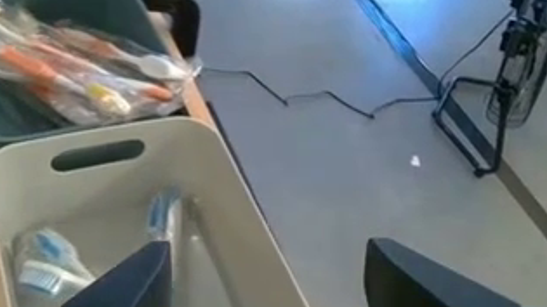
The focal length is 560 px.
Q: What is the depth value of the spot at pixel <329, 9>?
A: roughly 7 ft
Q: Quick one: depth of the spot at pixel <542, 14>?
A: roughly 5 ft
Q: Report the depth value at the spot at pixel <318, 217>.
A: roughly 5 ft
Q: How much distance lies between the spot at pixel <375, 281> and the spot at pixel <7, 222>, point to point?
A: roughly 1 ft
